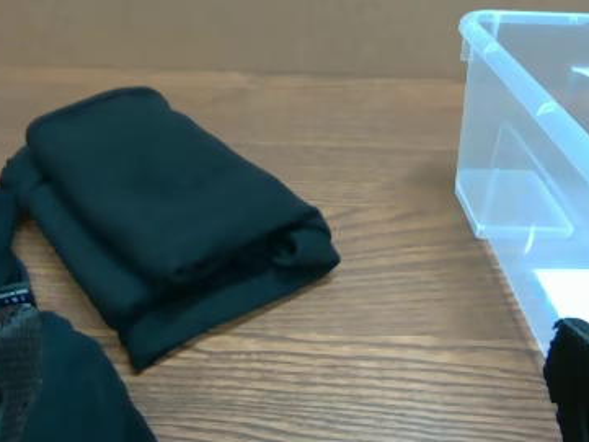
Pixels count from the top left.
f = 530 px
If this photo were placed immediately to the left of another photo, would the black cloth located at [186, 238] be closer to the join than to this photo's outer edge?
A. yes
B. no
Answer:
B
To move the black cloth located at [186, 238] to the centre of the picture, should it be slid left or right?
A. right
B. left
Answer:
A
